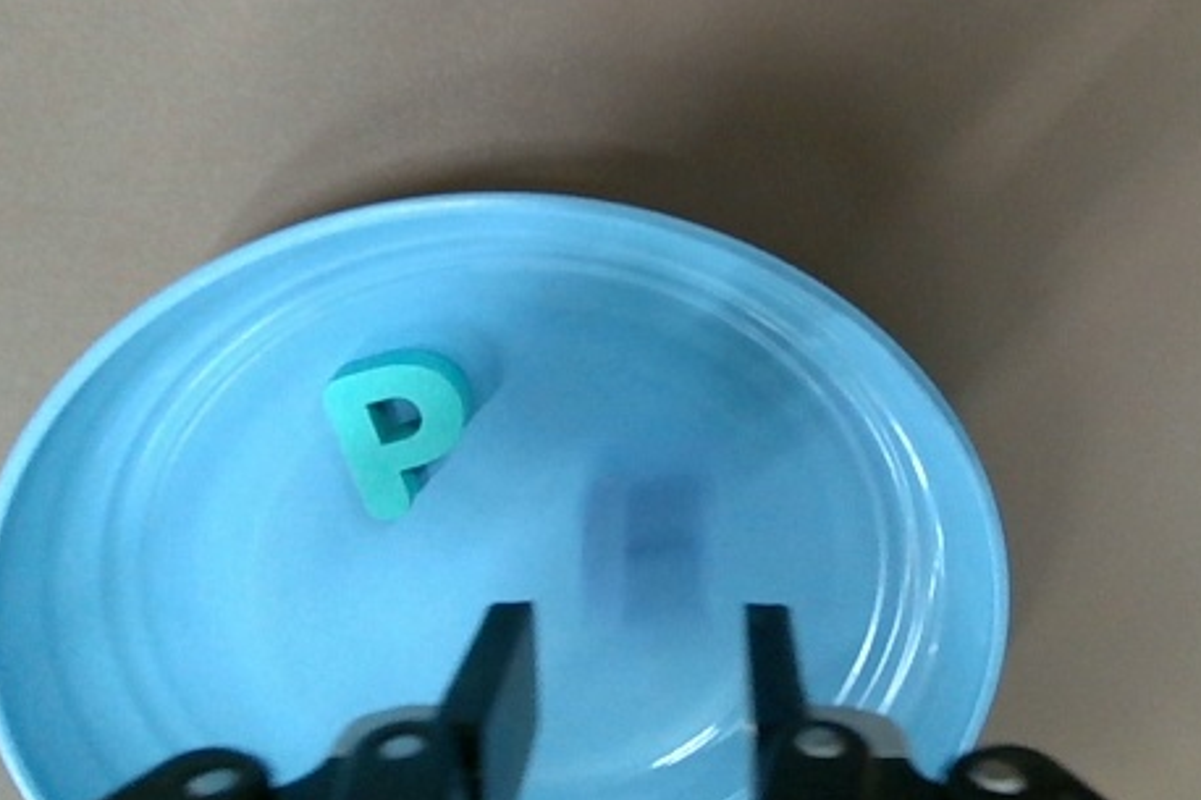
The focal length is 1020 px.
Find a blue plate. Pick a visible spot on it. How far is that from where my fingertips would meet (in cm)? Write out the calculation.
Where the fingertips would meet: pixel (636, 661), depth ≈ 16.4 cm
Blue plate: pixel (696, 441), depth ≈ 20.5 cm
Ahead = object depth - fingertip depth = 20.5 - 16.4 = 4.1 cm
Right of the fingertips ≈ 0.9 cm
Down from the fingertips ≈ -2.9 cm
Distance = √(ahead² + right² + down²) = √(4.1² + 0.9² + (-2.9)²) = 5.1 cm
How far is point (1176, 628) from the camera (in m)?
0.244
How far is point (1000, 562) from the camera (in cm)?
20.1
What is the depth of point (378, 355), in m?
0.193
